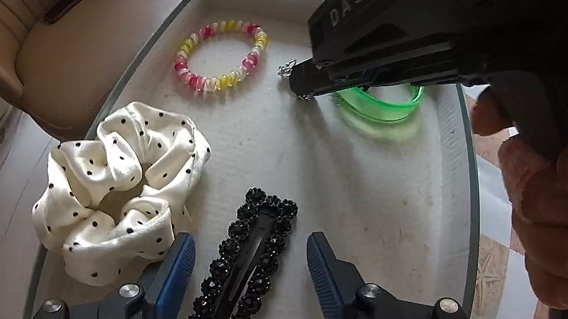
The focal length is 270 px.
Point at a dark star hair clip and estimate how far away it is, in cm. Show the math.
Position in the image: (236, 286)
Edge pixels: (219, 256), (269, 279)
Size in pixels = sqrt((269 - 219)^2 + (279 - 256)^2) = 55 px
Actual size: about 2.6 cm
Depth = focal length * actual size / size in pixels = 270 * 2.6 / 55 = 12.8 cm
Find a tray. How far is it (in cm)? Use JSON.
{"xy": [391, 192], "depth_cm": 14.4}
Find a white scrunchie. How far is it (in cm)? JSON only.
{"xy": [97, 246], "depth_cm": 9.2}
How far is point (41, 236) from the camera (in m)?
0.09
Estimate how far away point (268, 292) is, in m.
0.12
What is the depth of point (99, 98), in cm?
33.0
